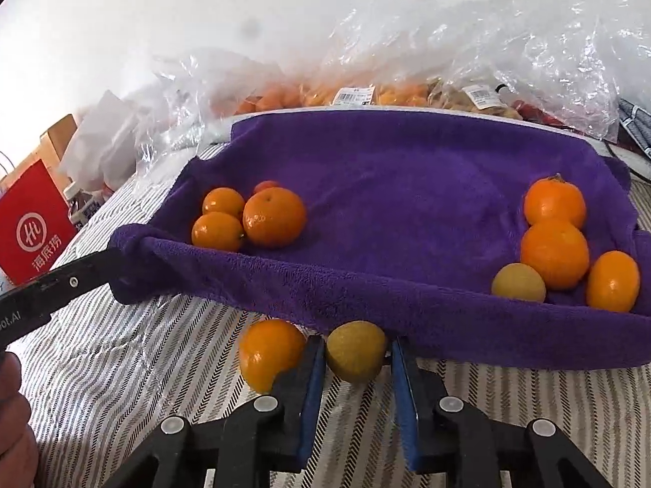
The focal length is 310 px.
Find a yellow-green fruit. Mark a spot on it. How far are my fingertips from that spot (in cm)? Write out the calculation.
Where the fingertips would meet: pixel (360, 352), depth ≈ 12.9 cm
Yellow-green fruit: pixel (357, 349), depth ≈ 10.9 cm
Forward = object depth - fingertip depth = 10.9 - 12.9 = -2.0 cm
Right of the fingertips ≈ -0.1 cm
Down from the fingertips ≈ -0.7 cm
Distance = √(forward² + right² + down²) = √((-2.0)² + (-0.1)² + (-0.7)²) = 2.1 cm
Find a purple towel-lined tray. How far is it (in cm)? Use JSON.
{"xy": [402, 286], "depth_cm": 12.3}
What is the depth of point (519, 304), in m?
0.11
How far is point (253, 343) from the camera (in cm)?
12.5
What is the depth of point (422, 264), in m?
0.17
